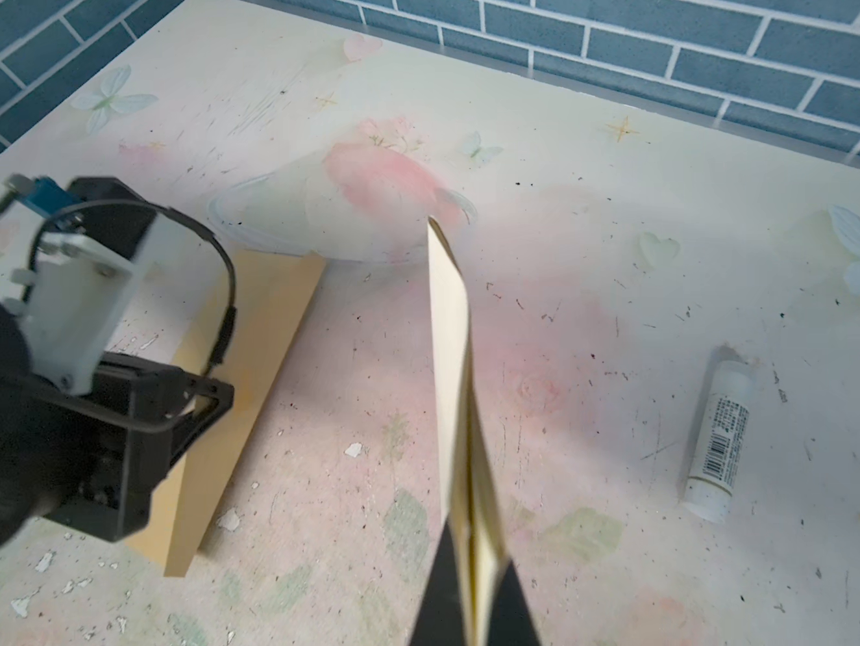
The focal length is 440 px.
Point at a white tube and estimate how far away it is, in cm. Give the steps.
Position in the image: (717, 453)
Edge pixels: (702, 519), (736, 361)
Span in the image = sqrt((736 - 702)^2 + (519 - 361)^2) = 162 px
Real span: about 10.1 cm
Depth = focal length * real span / span in the image = 440 * 10.1 / 162 = 27.4 cm
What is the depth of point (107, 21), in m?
0.617
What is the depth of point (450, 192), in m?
0.430
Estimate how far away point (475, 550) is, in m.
0.080
